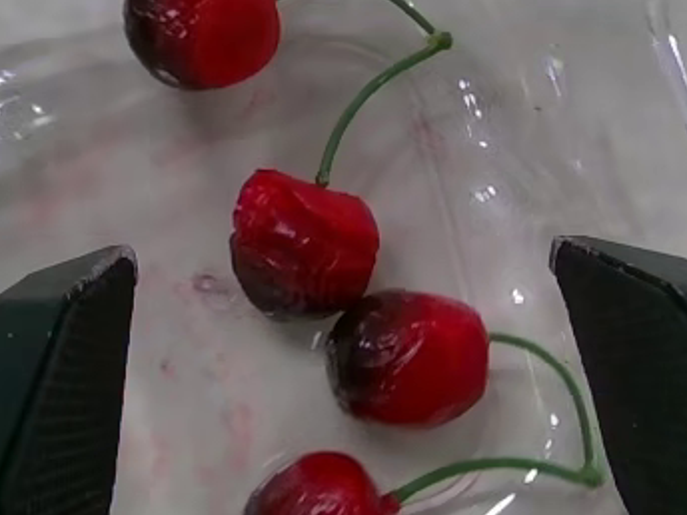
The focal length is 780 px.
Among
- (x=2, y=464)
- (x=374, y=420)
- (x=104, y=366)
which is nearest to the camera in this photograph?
(x=2, y=464)

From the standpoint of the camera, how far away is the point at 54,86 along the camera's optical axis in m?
0.172

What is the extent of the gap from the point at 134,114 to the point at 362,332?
7.4cm

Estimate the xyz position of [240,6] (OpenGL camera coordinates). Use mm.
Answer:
(-21, 50, -151)

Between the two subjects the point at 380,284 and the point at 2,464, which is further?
the point at 380,284

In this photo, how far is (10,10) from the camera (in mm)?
173

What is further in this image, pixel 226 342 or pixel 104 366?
pixel 226 342

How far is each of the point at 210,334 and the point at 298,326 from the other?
0.019m

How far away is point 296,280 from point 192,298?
0.106 feet

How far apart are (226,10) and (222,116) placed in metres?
0.032

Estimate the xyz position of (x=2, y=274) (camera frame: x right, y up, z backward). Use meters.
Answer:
(-0.074, -0.004, -0.163)

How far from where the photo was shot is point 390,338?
14.4 centimetres

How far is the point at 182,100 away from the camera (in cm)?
17.6

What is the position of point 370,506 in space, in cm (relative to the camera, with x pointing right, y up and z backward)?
(0.4, -4.4, -14.3)

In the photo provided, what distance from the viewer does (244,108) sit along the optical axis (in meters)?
0.178

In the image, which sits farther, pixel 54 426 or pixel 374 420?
pixel 374 420

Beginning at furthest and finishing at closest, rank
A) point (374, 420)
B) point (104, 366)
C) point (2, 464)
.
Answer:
point (374, 420) > point (104, 366) > point (2, 464)

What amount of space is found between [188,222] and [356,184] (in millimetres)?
39

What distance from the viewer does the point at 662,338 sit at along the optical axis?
0.080 m

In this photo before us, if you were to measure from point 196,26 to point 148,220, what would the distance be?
0.149 feet

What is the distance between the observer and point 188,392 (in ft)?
0.544

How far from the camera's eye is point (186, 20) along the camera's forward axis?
14.8 centimetres

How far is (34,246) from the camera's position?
0.543 feet
